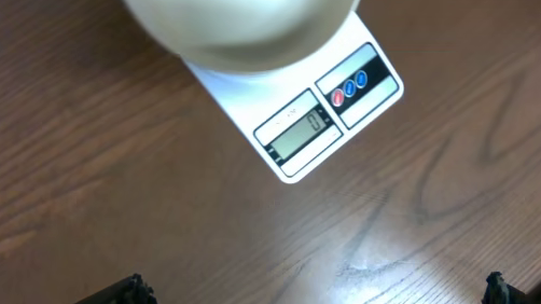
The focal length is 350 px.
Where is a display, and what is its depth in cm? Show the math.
Pixel: (309, 125)
Edges: (277, 153), (320, 117)
Size in the image = sqrt((320 - 277)**2 + (153 - 117)**2) = 56 px
Physical size ~ 5.2 cm
Depth = focal length * physical size / size in the image = 350 * 5.2 / 56 = 32.5 cm
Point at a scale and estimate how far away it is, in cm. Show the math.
Pixel: (300, 107)
Edges: (237, 127), (364, 23)
Size in the image = sqrt((364 - 237)**2 + (127 - 23)**2) = 164 px
Physical size ~ 15.3 cm
Depth = focal length * physical size / size in the image = 350 * 15.3 / 164 = 32.7 cm
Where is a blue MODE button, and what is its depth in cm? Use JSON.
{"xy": [362, 77], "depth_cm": 33.3}
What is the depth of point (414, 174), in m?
0.362
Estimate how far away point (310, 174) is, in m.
0.345
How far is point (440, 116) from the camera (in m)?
0.365
